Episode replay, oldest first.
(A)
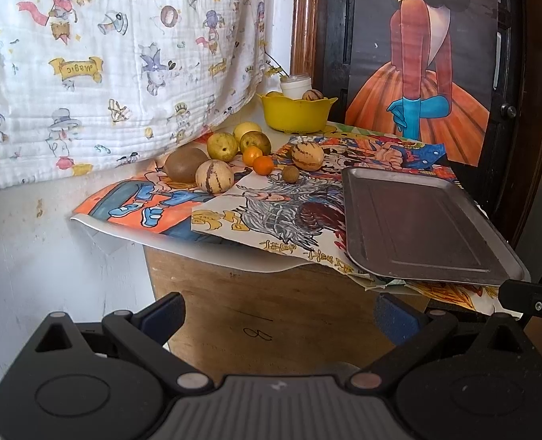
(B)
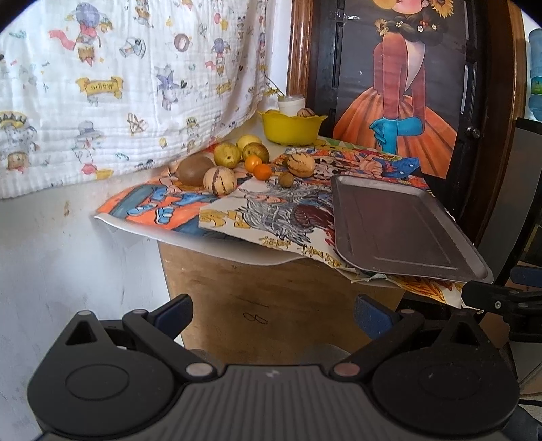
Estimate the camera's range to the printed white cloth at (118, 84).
roughly 23.3 centimetres
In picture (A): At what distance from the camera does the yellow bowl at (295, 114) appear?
roughly 70.8 centimetres
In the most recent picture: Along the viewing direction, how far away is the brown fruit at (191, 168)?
roughly 36.7 centimetres
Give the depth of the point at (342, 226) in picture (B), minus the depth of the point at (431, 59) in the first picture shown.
-58.4 centimetres
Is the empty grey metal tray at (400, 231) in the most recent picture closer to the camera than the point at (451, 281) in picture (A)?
no
